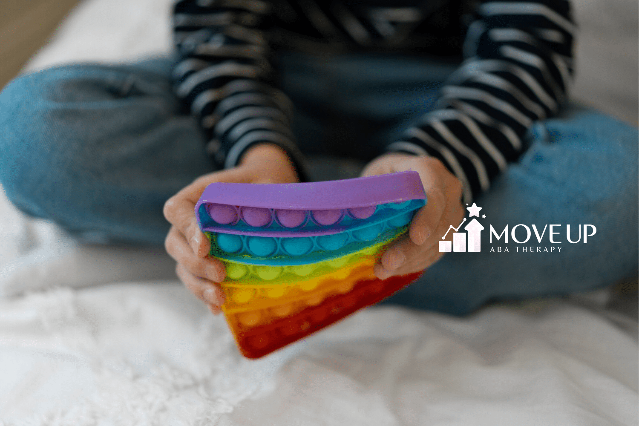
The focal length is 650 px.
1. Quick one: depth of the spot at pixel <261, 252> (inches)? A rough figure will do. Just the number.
13
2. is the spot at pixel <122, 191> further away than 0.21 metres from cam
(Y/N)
Y
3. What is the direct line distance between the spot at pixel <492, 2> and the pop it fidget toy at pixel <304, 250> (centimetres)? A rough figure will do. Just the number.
28
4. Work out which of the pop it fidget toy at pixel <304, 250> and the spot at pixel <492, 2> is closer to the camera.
pop it fidget toy at pixel <304, 250>
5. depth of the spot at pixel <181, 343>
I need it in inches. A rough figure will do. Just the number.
17
